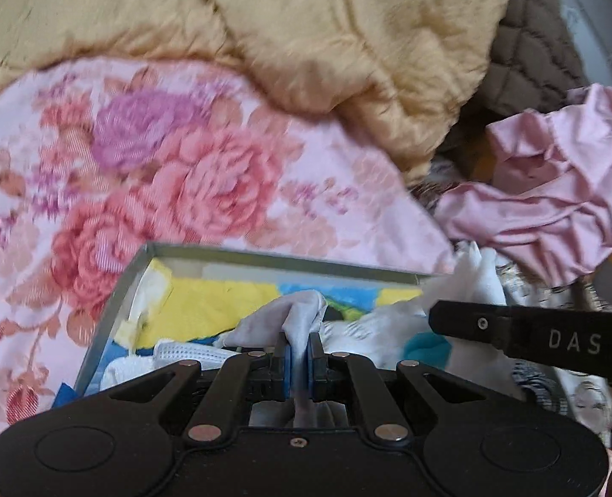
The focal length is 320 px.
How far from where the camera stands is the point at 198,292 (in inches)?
9.60

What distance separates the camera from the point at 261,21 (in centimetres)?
37.7

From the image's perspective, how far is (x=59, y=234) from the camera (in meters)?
0.218

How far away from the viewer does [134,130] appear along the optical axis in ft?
0.997

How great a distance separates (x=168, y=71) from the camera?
0.347 m

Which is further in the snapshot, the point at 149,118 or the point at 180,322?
the point at 149,118

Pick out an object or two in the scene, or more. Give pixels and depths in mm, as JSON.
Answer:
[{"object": "box", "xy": [124, 294], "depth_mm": 199}]

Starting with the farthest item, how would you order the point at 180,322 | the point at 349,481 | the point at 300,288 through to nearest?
the point at 300,288
the point at 180,322
the point at 349,481

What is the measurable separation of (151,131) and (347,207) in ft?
0.818

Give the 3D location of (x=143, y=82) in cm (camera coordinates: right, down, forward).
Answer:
(-20.4, -21.4, 32.6)

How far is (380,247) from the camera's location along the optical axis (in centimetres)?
36.3

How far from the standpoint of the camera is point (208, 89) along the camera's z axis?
1.192ft

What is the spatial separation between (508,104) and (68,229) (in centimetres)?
63.9

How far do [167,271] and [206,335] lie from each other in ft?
0.213

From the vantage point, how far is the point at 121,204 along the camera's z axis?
267 mm

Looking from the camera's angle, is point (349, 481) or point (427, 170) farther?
point (427, 170)

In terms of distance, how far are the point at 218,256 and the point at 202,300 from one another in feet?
0.127

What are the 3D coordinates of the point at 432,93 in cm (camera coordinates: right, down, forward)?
(19.3, -23.8, 41.7)
